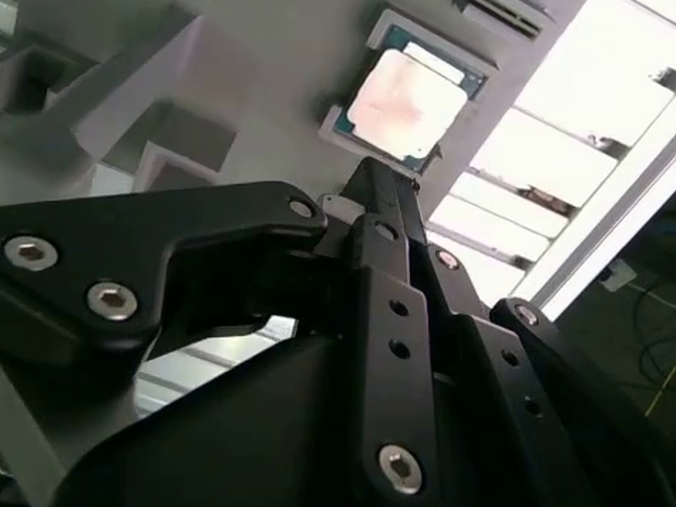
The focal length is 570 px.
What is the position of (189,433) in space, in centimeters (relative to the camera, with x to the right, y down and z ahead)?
(-1.7, 2.1, 6.7)

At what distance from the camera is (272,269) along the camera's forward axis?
11.0 centimetres

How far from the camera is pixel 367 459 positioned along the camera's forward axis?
0.065 m

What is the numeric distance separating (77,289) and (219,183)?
224 millimetres

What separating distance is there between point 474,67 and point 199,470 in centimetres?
21.5

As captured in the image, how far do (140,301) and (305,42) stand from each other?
199 millimetres

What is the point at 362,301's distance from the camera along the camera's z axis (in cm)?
9.3

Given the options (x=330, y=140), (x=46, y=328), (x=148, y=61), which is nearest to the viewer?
(x=46, y=328)

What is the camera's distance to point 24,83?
24.8cm

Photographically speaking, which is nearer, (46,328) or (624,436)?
(46,328)

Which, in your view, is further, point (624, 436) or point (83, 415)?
point (624, 436)

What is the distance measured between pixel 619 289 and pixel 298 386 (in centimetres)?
144.6

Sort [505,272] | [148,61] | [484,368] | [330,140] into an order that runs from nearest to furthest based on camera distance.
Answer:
[484,368] → [148,61] → [330,140] → [505,272]

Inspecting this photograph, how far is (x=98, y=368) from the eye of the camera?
70mm

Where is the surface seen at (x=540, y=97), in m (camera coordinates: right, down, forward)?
(0.096, -0.074, 0.262)

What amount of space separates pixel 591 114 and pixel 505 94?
0.046 meters

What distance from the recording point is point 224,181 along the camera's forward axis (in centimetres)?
29.1

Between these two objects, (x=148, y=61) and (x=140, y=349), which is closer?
(x=140, y=349)

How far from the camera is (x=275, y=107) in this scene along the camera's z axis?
0.265m

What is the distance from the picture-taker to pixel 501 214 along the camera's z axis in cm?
30.2

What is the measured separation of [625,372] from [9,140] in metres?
1.671

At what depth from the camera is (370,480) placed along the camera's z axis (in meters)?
0.062

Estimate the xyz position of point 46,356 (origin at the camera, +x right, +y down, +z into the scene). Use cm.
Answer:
(-3.6, 1.3, 6.9)
